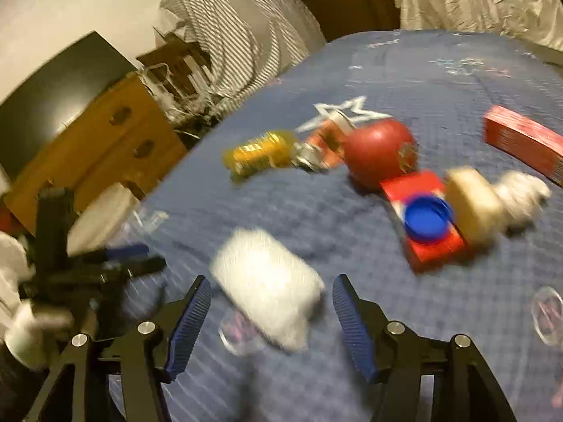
I need the length of the yellow wrapper.
a. 6.7 inches b. 4.3 inches
=> b
How far off is the red ball from whoever took this picture?
a. 75.1 inches b. 17.1 inches c. 35.8 inches d. 8.1 inches
=> d
Tell me if the crumpled white tissue would slide into a 5.6 inches opening without touching the sides.
a. No b. Yes
=> b
Next, the distance between the blue bedspread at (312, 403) and the yellow wrapper at (258, 152).
a. 5.5 inches b. 24.4 inches c. 11.5 inches
=> c
Quick one: depth of the crumpled white tissue?
a. 6.5 inches b. 11.2 inches
=> a
Estimate depth: the blue bedspread.
a. 4.9 inches b. 17.8 inches c. 9.4 inches d. 2.6 inches
=> a
